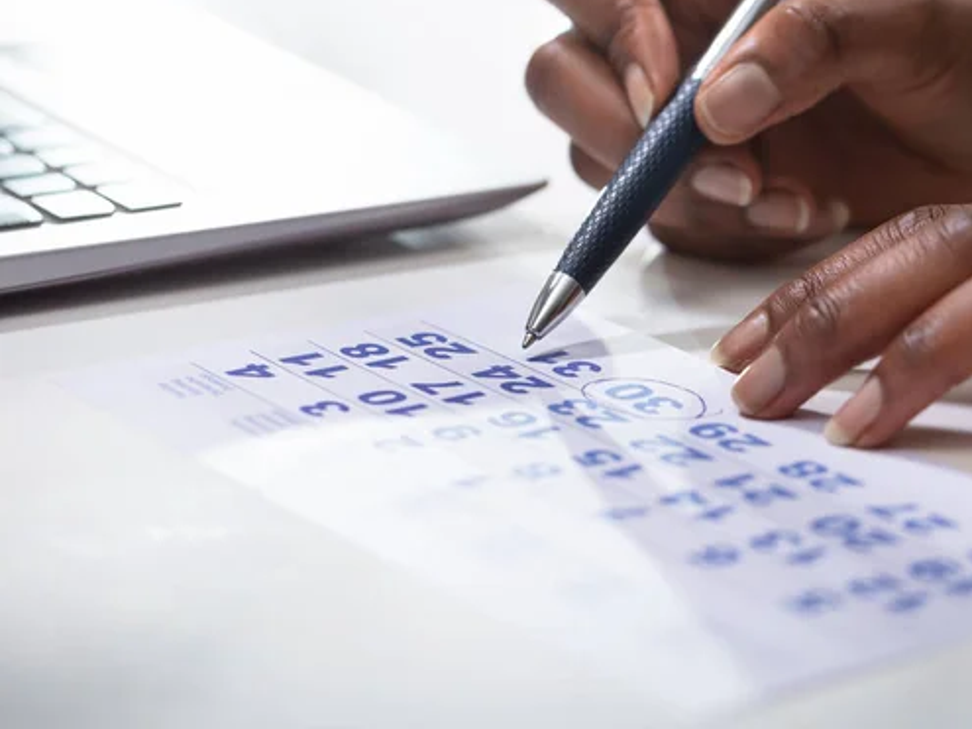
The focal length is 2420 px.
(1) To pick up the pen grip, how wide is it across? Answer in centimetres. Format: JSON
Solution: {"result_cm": 1.3}
